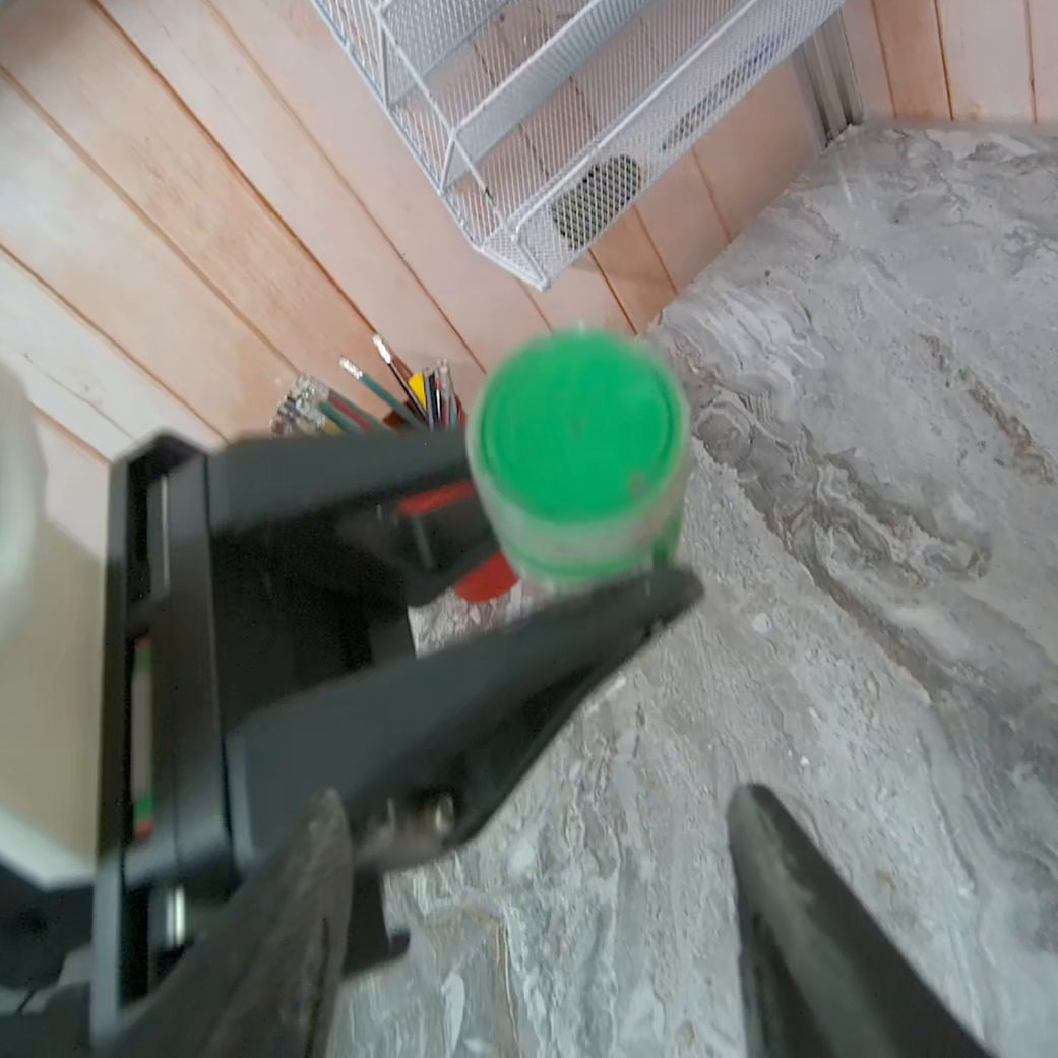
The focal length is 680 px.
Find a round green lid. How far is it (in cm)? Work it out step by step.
Pixel: (581, 420)
Edges: (478, 426), (685, 426)
Apparent span = 685 − 478 = 207 px
Real span ≈ 3.1 cm
Depth = focal length × real span / apparent span = 680 × 3.1 / 207 = 10.2 cm
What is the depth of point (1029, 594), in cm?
31.2
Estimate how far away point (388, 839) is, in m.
0.11
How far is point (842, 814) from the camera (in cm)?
29.9
